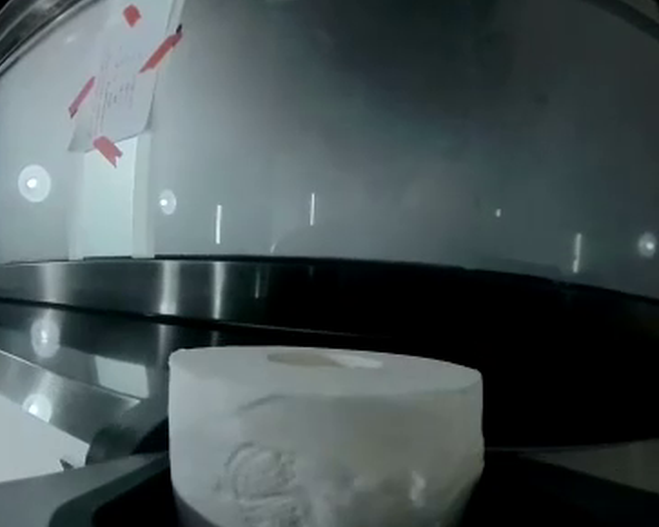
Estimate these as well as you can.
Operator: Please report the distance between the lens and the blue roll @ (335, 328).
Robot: This image doesn't seem to have a blue roll in it.
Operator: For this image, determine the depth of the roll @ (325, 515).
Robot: 4.1 centimeters
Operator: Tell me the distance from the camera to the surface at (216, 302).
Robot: 39.1 centimeters
